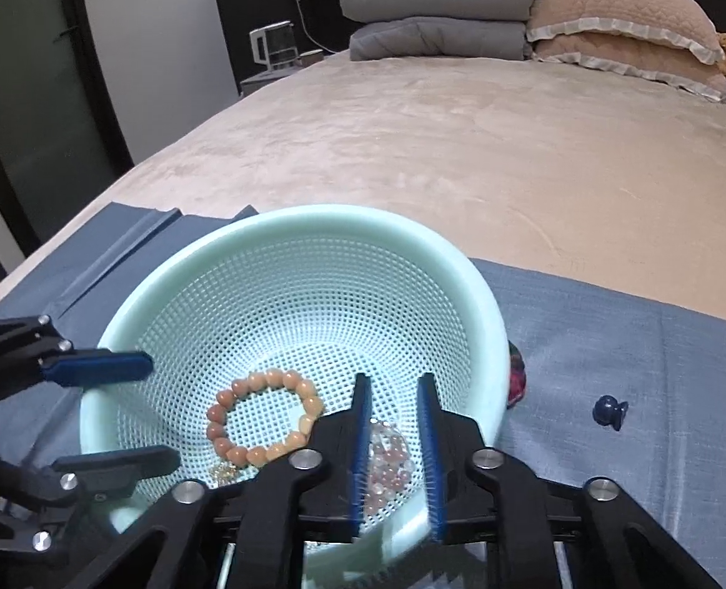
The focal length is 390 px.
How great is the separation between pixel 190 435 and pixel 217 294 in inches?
3.58

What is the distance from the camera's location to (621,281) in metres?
0.247

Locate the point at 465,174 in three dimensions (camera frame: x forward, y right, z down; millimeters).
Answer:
(397, 111, -132)

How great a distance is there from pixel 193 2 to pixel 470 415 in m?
2.331

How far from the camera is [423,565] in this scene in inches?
5.86

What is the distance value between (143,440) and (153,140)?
6.343 feet

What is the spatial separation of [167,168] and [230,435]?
0.588 meters

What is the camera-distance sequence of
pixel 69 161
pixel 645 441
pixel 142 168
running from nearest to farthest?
pixel 645 441
pixel 142 168
pixel 69 161

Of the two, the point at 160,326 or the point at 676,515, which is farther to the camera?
the point at 160,326

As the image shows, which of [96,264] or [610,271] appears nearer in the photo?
[610,271]

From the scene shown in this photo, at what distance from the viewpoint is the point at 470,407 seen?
13.2 cm

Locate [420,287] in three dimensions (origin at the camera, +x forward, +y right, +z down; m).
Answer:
(0.204, 0.031, -0.004)

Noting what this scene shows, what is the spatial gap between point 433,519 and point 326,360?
0.575ft

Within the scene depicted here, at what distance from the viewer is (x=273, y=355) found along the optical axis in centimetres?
24.7

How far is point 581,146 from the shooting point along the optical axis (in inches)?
16.73

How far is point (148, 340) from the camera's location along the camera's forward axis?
20.0 cm

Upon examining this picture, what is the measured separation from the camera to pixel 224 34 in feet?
5.720

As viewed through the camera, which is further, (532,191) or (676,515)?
(532,191)

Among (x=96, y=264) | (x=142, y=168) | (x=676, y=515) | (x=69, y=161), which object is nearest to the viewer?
(x=676, y=515)

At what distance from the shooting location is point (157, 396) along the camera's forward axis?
7.77 inches

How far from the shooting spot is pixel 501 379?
0.132 metres

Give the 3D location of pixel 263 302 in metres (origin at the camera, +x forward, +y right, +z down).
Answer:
(0.253, -0.067, 0.006)

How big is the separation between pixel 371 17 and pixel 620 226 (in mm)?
1165
